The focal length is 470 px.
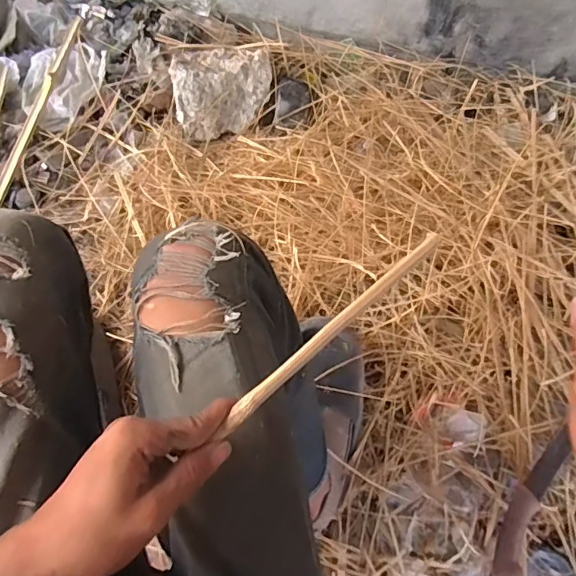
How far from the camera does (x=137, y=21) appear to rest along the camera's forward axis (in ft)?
3.385

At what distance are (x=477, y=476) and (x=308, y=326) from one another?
1.144ft

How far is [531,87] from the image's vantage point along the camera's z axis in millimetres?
1070

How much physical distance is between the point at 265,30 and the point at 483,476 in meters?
1.036

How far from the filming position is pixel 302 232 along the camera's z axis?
2.983 ft

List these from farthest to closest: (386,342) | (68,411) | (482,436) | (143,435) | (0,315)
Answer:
(386,342) > (482,436) > (68,411) > (0,315) > (143,435)

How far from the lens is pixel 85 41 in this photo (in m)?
1.046

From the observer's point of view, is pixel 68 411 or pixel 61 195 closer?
pixel 68 411

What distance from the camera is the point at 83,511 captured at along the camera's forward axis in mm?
293

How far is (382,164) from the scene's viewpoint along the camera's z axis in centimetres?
96.7

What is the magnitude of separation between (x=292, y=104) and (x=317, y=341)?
79.2 cm

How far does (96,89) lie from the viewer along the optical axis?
100.4 centimetres

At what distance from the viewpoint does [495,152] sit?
1.022m

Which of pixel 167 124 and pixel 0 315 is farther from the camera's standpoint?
pixel 167 124

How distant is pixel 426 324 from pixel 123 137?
2.399 feet

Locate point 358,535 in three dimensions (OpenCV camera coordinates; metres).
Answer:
(0.105, 0.368, 0.756)

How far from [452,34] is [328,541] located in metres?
1.039

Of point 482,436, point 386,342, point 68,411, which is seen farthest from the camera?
point 386,342

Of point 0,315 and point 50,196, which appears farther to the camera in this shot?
point 50,196

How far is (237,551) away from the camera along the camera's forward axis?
389 mm

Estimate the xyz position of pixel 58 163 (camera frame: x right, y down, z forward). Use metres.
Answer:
(-0.476, -0.259, 0.949)

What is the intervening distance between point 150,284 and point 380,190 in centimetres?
63.2

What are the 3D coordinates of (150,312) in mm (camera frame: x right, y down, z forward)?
(-115, 19, 398)
